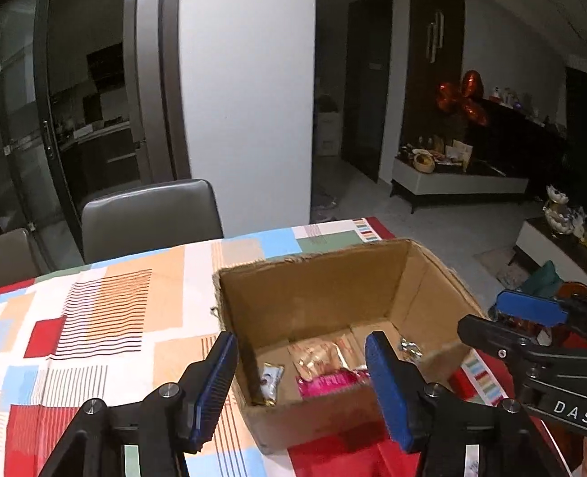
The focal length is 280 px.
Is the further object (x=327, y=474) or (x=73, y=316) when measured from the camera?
(x=73, y=316)

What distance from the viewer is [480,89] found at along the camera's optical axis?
1.949 metres

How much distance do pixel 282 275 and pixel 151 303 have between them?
0.285 metres

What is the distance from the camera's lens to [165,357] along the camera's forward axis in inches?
13.36

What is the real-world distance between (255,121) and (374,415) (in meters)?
1.226

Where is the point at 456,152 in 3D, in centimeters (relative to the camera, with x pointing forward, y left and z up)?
(220.1, -151.3, 84.7)

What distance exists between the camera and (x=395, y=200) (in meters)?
2.451

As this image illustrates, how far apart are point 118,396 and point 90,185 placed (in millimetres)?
3404

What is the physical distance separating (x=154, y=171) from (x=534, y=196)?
425.0 cm

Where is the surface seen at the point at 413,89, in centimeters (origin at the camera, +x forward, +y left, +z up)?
(200.0, -101.9, 132.9)

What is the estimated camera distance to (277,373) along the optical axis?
12.10 inches

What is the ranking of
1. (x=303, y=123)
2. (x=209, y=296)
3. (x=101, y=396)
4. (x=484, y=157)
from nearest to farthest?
(x=101, y=396)
(x=209, y=296)
(x=303, y=123)
(x=484, y=157)

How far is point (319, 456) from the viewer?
0.232m

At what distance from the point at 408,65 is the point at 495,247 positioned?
5.544ft

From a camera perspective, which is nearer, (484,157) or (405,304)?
(405,304)

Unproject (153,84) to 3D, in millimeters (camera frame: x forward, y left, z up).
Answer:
(1050, 659, 747)

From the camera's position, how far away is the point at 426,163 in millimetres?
2023

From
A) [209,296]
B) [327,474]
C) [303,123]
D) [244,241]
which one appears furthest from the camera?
[303,123]

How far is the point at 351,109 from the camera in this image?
3083 millimetres

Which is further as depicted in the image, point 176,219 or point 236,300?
point 176,219

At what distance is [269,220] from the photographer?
4.921 ft

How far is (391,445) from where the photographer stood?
0.235m

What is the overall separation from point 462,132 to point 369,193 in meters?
1.156
